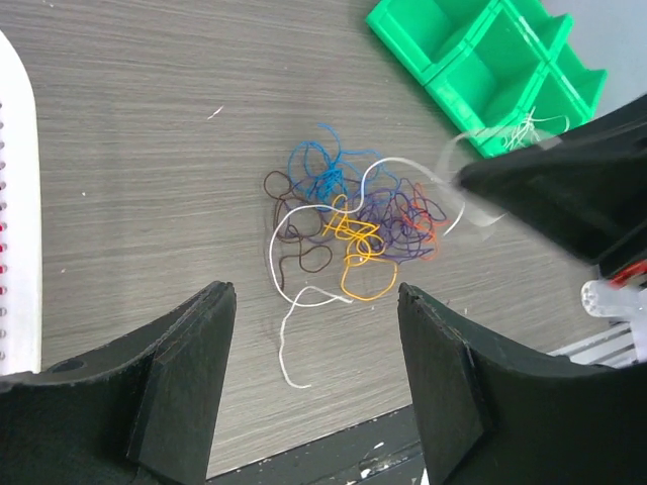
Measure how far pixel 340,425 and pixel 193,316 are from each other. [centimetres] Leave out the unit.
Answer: 39.3
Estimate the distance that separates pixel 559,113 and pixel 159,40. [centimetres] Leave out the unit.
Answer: 61.0
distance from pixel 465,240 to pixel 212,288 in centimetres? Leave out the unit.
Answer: 50.9
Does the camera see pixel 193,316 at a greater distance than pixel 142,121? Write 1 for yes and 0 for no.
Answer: 0
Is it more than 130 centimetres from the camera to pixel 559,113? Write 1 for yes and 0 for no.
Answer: 0
